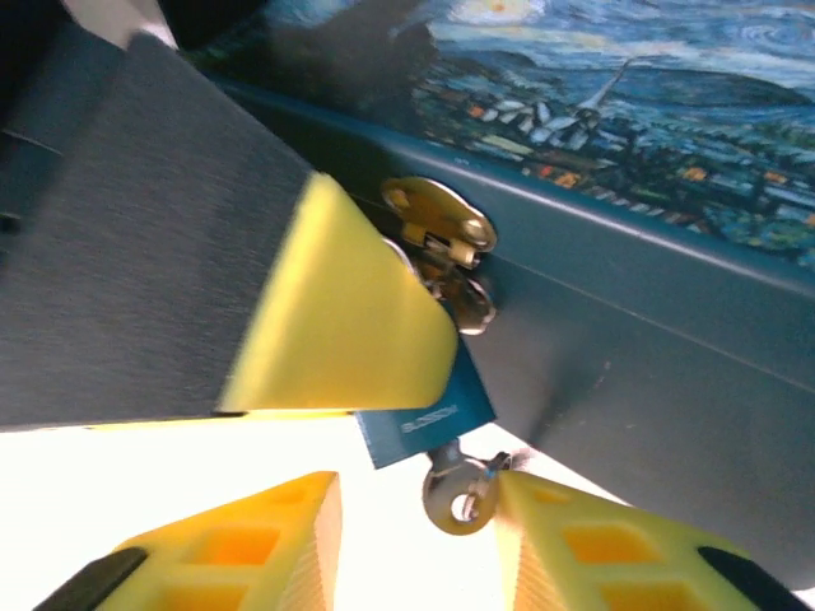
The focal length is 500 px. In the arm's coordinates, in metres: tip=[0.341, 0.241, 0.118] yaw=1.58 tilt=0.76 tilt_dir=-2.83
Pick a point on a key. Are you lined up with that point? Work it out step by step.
Key: pixel (457, 495)
Spot straight below the gripper: (416, 495)
Error right in the image ≈ 0.008 m
Error up in the image ≈ 0.000 m
Image right, in the arm's axes = (cos(yaw), sin(yaw)) = (cos(1.58), sin(1.58)) = (-0.009, 1.000)
Image up, in the arm's axes = (-sin(yaw), cos(yaw)) = (-1.000, -0.009)
Move = error right × image right + error up × image up = 0.008 × (-0.009, 1.000) + 0.000 × (-1.000, -0.009) = (0.000, 0.008) m
New position = tip + move = (0.341, 0.241) + (0.000, 0.008) = (0.341, 0.249) m
Length of the move = √(0.000² + 0.008²) = 0.008 m
Lined up (within 0.02 m)? 0.008 < 0.02, so yes
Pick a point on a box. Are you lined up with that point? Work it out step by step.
Box: pixel (662, 253)
Spot straight below the gripper: (416, 495)
Error right in the image ≈ 0.041 m
Error up in the image ≈ 0.034 m
Image right, in the arm's axes = (cos(yaw), sin(yaw)) = (cos(1.58), sin(1.58)) = (-0.009, 1.000)
Image up, in the arm's axes = (-sin(yaw), cos(yaw)) = (-1.000, -0.009)
Move = error right × image right + error up × image up = 0.041 × (-0.009, 1.000) + 0.034 × (-1.000, -0.009) = (-0.034, 0.041) m
New position = tip + move = (0.341, 0.241) + (-0.034, 0.041) = (0.307, 0.282) m
Length of the move = √((-0.034)² + 0.041²) = 0.053 m
Lined up (within 0.02 m)? 0.053 ≥ 0.02, so no
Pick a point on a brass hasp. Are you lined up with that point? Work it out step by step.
Brass hasp: pixel (438, 227)
Spot straight below the gripper: (416, 495)
Error right in the image ≈ 0.008 m
Error up in the image ≈ 0.046 m
Image right, in the arm's axes = (cos(yaw), sin(yaw)) = (cos(1.58), sin(1.58)) = (-0.009, 1.000)
Image up, in the arm's axes = (-sin(yaw), cos(yaw)) = (-1.000, -0.009)
Move = error right × image right + error up × image up = 0.008 × (-0.009, 1.000) + 0.046 × (-1.000, -0.009) = (-0.046, 0.008) m
New position = tip + move = (0.341, 0.241) + (-0.046, 0.008) = (0.295, 0.249) m
Length of the move = √((-0.046)² + 0.008²) = 0.047 m
Lined up (within 0.02 m)? 0.047 ≥ 0.02, so no
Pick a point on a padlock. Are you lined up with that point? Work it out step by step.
Padlock: pixel (427, 415)
Spot straight below the gripper: (416, 495)
Error right in the image ≈ 0.004 m
Error up in the image ≈ 0.014 m
Image right, in the arm's axes = (cos(yaw), sin(yaw)) = (cos(1.58), sin(1.58)) = (-0.009, 1.000)
Image up, in the arm's axes = (-sin(yaw), cos(yaw)) = (-1.000, -0.009)
Move = error right × image right + error up × image up = 0.004 × (-0.009, 1.000) + 0.014 × (-1.000, -0.009) = (-0.014, 0.004) m
New position = tip + move = (0.341, 0.241) + (-0.014, 0.004) = (0.327, 0.245) m
Length of the move = √((-0.014)² + 0.004²) = 0.015 m
Lined up (within 0.02 m)? 0.015 < 0.02, so yes
